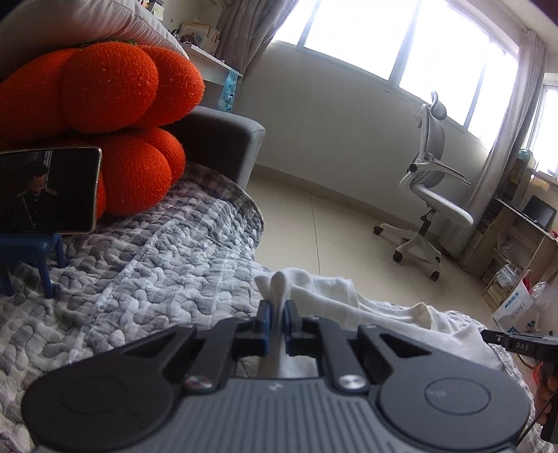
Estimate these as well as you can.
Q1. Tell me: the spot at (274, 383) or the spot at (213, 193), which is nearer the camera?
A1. the spot at (274, 383)

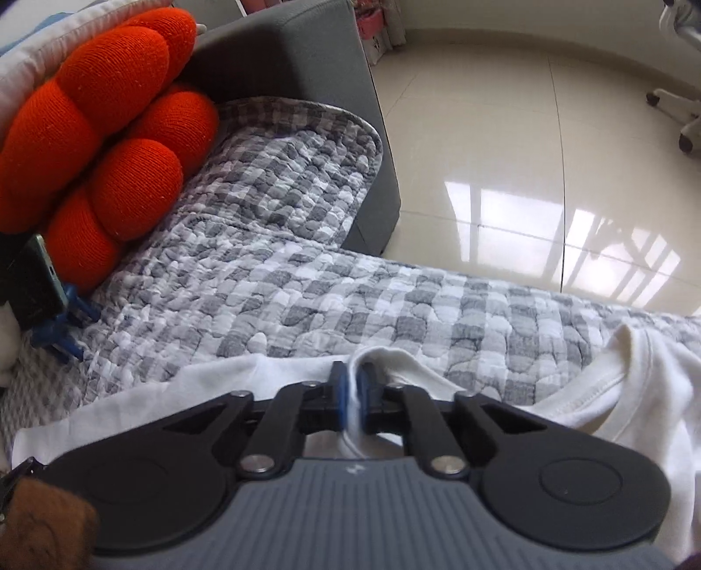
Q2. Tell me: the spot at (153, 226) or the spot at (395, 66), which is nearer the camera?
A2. the spot at (153, 226)

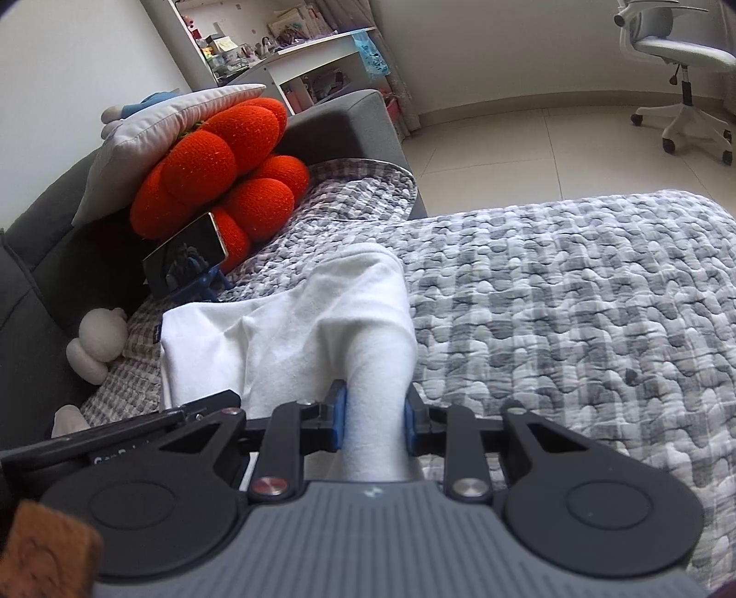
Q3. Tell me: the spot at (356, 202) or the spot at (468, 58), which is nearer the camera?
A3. the spot at (356, 202)

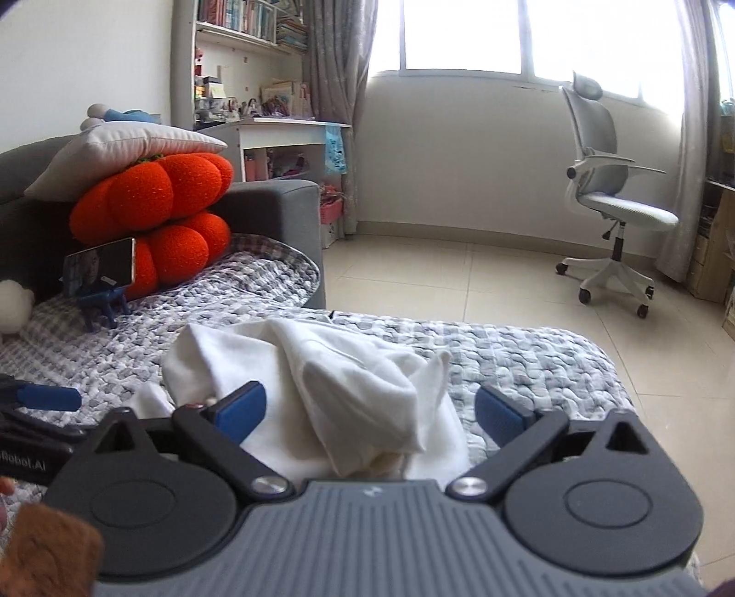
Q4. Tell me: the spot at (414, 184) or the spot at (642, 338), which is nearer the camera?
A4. the spot at (642, 338)

